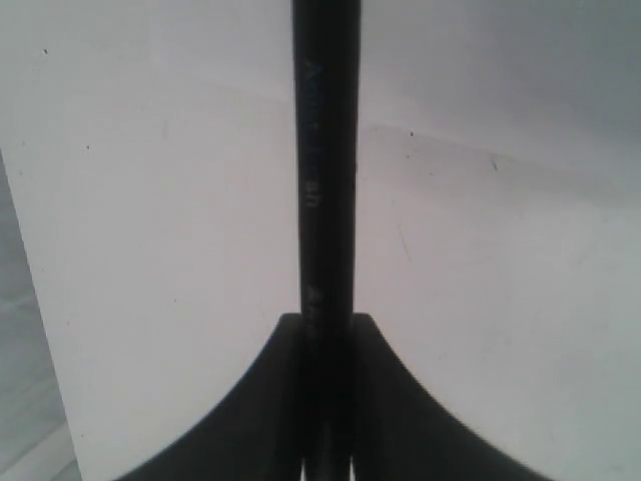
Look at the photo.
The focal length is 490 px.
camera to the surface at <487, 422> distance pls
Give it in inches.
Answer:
approx. 7.1 inches
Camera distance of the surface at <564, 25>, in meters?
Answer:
approx. 0.124 meters
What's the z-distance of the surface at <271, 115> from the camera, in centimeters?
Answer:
approx. 18.2 centimeters
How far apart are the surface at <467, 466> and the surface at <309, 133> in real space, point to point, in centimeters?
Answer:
approx. 5.0 centimeters
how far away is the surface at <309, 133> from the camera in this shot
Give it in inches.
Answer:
approx. 3.0 inches
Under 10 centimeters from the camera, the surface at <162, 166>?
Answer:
no
